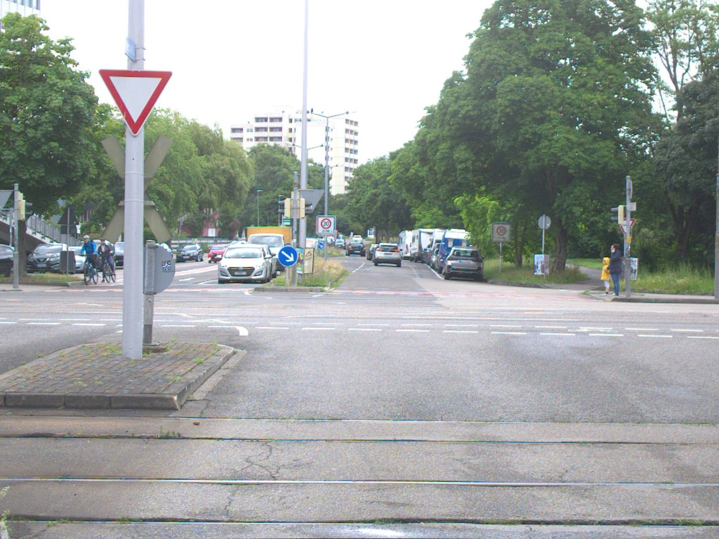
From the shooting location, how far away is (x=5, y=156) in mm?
50497

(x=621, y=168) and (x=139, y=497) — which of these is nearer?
(x=139, y=497)

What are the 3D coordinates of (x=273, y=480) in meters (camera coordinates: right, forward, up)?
(-0.55, 9.90, -1.35)

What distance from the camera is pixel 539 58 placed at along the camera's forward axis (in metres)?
66.1

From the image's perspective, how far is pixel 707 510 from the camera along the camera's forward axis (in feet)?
29.7

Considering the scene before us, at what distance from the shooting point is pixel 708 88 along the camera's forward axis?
62.3 meters

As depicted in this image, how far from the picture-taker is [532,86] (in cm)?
6486

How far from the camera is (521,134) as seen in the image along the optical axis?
6564 cm

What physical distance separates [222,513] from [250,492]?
2.35 feet

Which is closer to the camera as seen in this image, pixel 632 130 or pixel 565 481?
pixel 565 481

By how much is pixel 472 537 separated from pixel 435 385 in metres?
7.62

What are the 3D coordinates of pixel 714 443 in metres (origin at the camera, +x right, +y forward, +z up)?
(2.80, 12.14, -1.36)

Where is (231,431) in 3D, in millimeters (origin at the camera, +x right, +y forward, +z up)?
(-1027, 12369, -1292)

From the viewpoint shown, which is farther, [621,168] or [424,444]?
[621,168]

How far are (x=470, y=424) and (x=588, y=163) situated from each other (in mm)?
51352

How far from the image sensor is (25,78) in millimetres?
53043

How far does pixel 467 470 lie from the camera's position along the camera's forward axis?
411 inches

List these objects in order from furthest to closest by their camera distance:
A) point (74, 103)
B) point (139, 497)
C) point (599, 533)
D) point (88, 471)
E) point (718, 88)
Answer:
point (718, 88) > point (74, 103) > point (88, 471) > point (139, 497) > point (599, 533)

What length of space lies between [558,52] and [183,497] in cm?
6103

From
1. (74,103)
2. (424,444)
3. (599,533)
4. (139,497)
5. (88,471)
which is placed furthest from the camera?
(74,103)

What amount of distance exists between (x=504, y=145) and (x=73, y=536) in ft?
216

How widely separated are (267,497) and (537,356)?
9.56m

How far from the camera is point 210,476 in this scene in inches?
393
